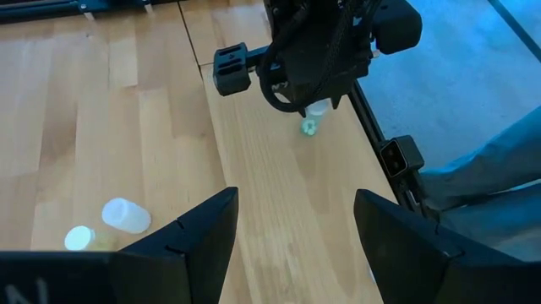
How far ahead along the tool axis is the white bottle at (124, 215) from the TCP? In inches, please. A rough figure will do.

6 inches

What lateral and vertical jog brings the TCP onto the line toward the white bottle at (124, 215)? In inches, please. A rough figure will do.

7 inches to the left, then 4 inches down

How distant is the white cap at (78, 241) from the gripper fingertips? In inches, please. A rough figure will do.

11 inches

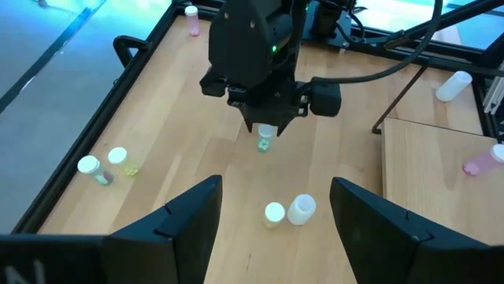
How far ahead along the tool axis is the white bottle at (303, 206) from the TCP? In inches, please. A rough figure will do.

8 inches

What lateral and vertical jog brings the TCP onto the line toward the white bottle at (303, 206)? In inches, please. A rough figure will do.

2 inches to the right, then 6 inches down

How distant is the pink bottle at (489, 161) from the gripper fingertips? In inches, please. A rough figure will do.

17 inches

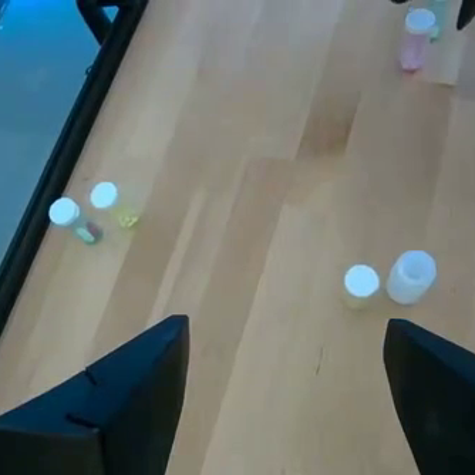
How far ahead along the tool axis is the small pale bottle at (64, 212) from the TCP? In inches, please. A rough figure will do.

13 inches

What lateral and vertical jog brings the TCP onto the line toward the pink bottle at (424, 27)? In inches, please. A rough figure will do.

6 inches to the right, then 5 inches up

